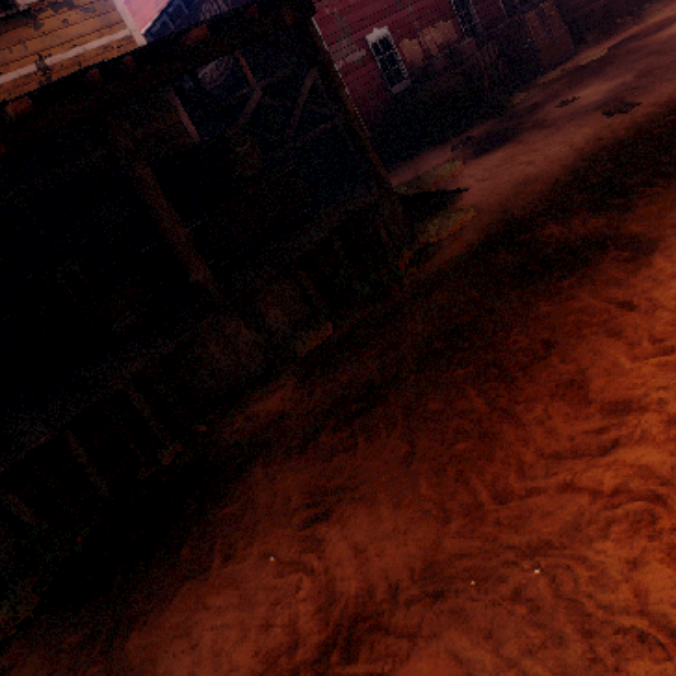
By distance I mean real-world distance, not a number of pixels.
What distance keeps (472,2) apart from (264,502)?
1891 centimetres

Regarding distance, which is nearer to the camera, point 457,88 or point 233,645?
point 233,645

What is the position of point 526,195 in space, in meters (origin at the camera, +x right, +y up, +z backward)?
(2.59, 1.98, -8.26)

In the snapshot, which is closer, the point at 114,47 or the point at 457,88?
the point at 114,47

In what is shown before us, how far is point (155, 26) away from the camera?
1899 centimetres

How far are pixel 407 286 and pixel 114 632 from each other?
15.8 feet

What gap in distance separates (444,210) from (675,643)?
7965mm

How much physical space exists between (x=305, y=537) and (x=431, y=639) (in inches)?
51.3

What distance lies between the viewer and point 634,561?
2.78 metres

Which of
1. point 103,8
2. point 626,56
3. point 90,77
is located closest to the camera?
point 90,77

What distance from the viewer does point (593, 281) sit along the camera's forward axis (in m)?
5.25

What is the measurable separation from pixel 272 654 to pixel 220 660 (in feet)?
1.24

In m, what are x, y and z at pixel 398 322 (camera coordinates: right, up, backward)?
(0.65, 0.19, -6.52)

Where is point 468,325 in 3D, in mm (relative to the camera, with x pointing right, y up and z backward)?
(1219, 125, -5638)

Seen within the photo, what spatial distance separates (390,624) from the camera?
3.13m

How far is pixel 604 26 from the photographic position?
677 inches

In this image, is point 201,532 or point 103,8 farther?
point 103,8

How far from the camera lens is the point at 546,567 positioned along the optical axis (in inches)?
117

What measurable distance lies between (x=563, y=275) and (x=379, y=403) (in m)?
2.14

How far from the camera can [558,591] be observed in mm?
2833

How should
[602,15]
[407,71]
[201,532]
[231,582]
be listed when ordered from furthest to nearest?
[602,15] → [407,71] → [201,532] → [231,582]

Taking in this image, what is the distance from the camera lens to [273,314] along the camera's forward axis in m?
7.22

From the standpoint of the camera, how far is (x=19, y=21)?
29.3 ft
